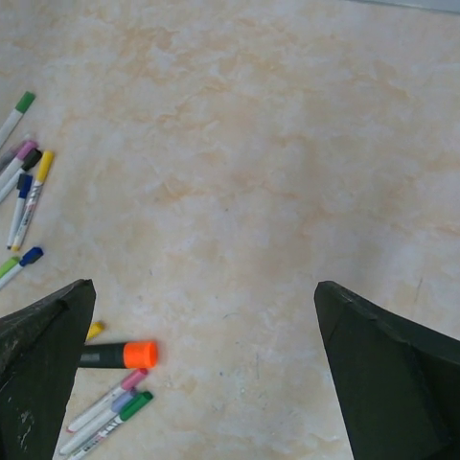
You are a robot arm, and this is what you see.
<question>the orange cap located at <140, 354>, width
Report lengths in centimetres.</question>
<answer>Just about 2.5 centimetres.</answer>
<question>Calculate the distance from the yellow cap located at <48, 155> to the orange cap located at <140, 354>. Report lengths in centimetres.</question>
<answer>Just about 28.8 centimetres.</answer>
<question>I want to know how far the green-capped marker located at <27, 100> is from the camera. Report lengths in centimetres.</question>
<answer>It's 52.8 centimetres away.</answer>
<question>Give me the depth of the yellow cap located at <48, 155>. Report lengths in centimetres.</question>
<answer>The yellow cap located at <48, 155> sits about 49.4 centimetres away.</answer>
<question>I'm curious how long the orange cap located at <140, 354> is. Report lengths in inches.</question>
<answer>I make the orange cap located at <140, 354> about 1.4 inches.</answer>
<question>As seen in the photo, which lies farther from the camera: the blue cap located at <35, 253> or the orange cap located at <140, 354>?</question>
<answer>The blue cap, it's more distant.</answer>
